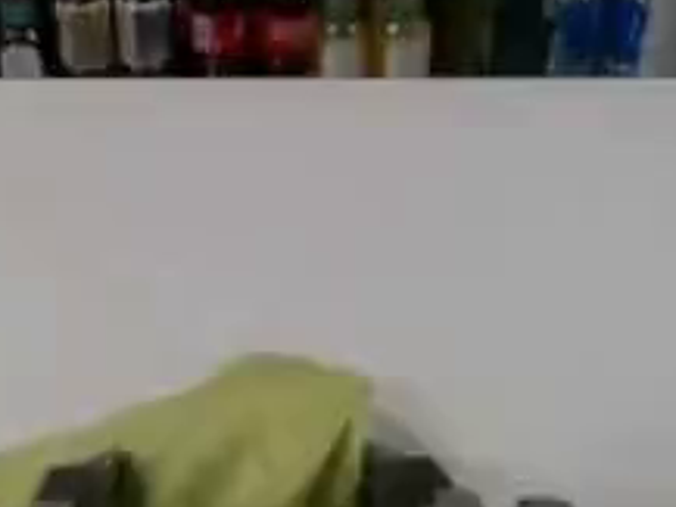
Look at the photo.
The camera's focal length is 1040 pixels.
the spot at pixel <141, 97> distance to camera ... 389 millimetres.
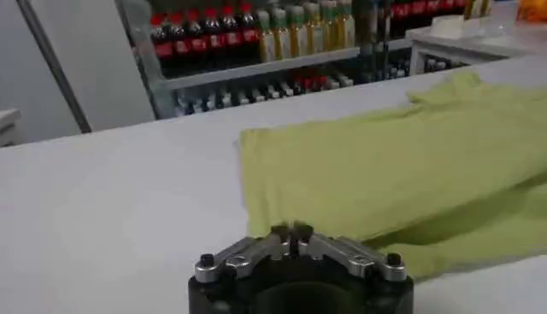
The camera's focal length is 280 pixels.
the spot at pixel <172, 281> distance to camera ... 224 millimetres.
